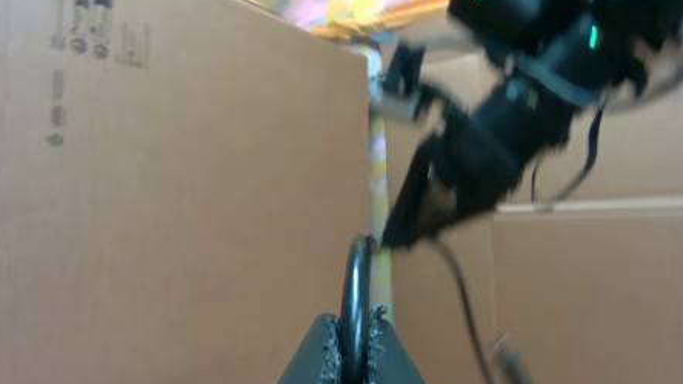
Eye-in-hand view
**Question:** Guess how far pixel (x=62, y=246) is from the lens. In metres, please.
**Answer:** 0.505 m

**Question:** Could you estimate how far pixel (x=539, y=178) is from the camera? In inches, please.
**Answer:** 35.3 in

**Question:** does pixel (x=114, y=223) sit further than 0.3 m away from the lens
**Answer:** yes

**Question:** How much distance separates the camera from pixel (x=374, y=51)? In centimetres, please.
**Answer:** 108.7 cm

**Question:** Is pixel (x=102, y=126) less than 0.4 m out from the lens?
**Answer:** no

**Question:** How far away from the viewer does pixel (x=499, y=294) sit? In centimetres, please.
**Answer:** 94.0 cm

